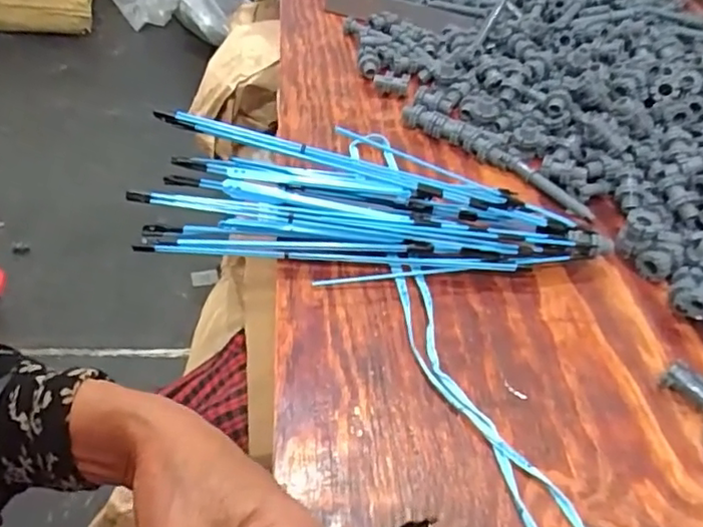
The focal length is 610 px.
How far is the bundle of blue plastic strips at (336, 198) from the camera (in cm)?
47.0
